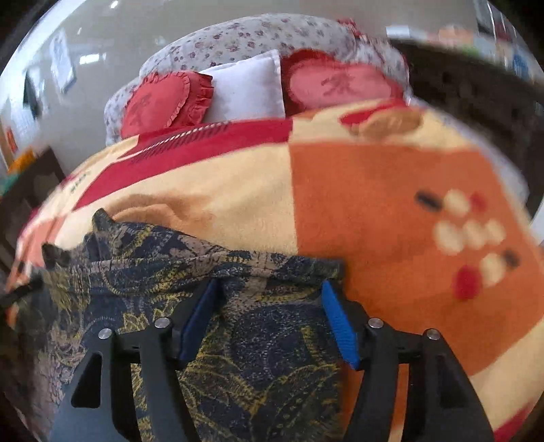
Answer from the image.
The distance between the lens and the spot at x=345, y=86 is 49 cm.
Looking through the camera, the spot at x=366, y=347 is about 6 cm away.
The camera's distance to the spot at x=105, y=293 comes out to 10 cm.
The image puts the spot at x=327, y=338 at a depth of 9 cm.
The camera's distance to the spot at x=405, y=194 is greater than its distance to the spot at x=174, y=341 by 8 cm.
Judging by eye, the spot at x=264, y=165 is 16 cm from the camera.
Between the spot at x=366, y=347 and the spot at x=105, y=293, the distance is 16 cm.
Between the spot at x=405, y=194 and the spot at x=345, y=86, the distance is 54 cm.
